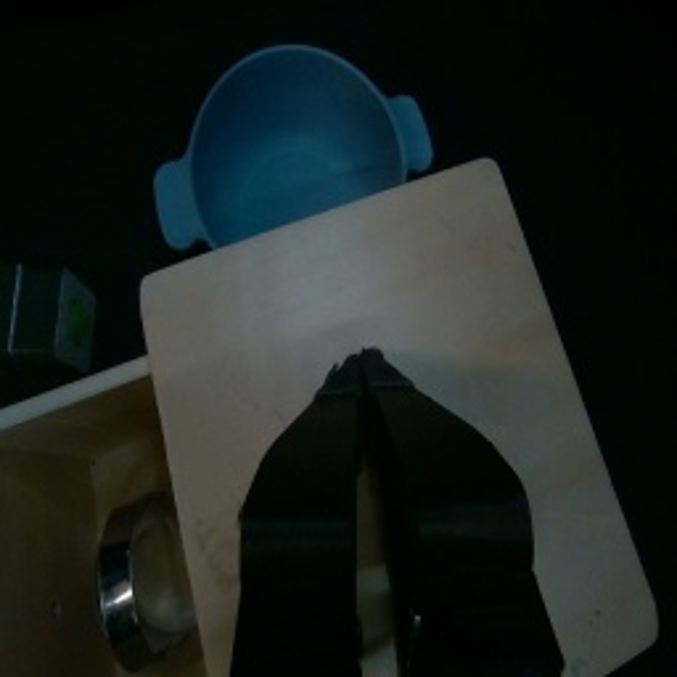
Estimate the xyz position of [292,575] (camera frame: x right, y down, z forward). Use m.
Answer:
(-0.007, 0.030, 0.070)

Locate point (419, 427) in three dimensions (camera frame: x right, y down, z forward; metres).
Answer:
(0.019, 0.015, 0.095)

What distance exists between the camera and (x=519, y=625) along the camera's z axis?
65 mm

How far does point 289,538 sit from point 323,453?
0.74 inches

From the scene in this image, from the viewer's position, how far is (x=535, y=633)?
0.210 ft

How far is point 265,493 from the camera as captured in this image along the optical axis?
75mm

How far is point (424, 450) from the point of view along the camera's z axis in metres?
0.085

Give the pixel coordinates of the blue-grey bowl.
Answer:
(292, 133)

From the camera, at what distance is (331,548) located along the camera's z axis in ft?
0.231

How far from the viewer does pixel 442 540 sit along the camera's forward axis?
0.231 feet

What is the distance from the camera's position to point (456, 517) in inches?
2.79

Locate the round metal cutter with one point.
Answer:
(128, 604)

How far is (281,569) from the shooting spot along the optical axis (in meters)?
0.070
